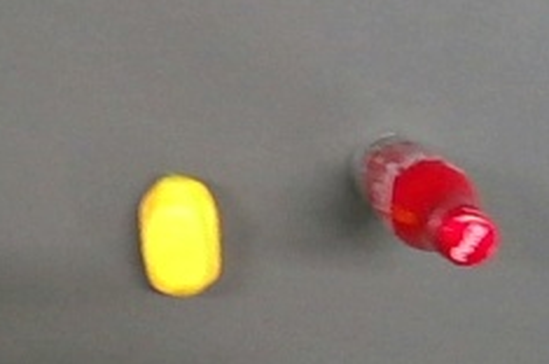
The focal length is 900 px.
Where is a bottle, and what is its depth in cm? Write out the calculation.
Position in the image: (431, 201)
Opposite edges: (407, 244), (449, 164)
Size in pixels = √((449 − 407)² + (244 − 164)²) = 90 px
Actual size ≈ 5.0 cm
Depth = focal length × actual size ÷ size in pixels = 900 × 5.0 ÷ 90 = 50.0 cm
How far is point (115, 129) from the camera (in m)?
0.598
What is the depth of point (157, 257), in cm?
57.4
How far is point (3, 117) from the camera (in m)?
0.598
